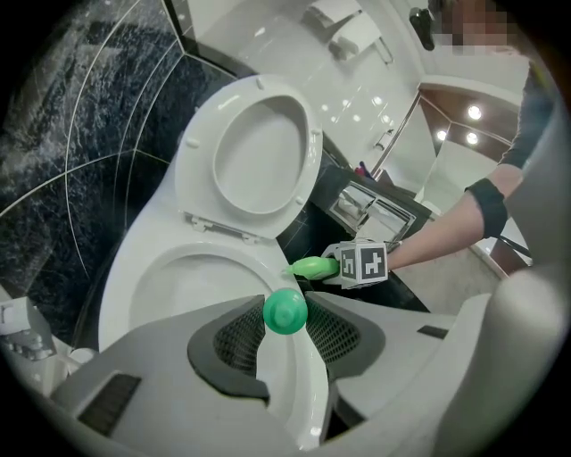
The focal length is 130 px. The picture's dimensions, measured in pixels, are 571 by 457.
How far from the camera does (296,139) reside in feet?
1.11

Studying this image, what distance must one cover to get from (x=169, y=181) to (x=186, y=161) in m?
0.14

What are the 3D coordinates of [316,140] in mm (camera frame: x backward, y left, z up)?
(-348, -100, 246)

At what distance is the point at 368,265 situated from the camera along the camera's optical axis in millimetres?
195

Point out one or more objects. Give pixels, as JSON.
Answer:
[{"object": "paper roll", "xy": [351, 37]}]

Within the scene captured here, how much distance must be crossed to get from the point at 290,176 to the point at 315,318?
345 millimetres

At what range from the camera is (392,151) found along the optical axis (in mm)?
758

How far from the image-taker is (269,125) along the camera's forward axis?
307mm

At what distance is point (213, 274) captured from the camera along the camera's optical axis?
34.5cm

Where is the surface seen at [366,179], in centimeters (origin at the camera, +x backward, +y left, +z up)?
(-49.0, -35.0, 18.8)

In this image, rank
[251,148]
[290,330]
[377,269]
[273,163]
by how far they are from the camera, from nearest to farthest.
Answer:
[290,330] → [377,269] → [251,148] → [273,163]

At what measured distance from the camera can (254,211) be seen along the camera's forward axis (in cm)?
32.9

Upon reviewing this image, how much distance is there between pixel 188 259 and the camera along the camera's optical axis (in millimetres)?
293

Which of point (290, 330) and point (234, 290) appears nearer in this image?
point (290, 330)

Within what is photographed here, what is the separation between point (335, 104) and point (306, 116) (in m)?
0.40

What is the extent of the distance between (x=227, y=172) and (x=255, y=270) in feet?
0.86

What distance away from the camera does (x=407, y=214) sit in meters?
0.34

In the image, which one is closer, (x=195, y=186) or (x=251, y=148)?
(x=195, y=186)
